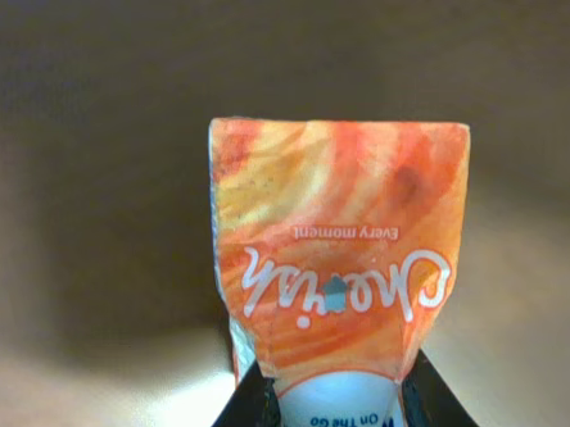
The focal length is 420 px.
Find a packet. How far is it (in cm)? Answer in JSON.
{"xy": [338, 192], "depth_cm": 7.3}
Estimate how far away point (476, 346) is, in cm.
12.8
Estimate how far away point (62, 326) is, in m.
0.101
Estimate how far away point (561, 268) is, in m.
0.132
